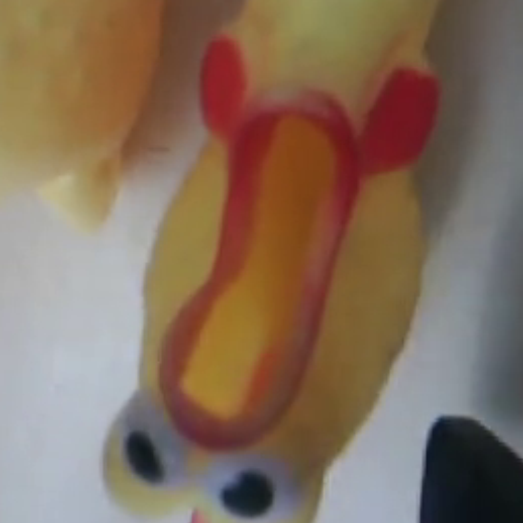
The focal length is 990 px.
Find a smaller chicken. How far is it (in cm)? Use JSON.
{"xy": [287, 255], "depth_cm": 10.5}
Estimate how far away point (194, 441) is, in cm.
10.3
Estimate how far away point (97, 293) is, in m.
0.17
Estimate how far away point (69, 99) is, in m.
0.12
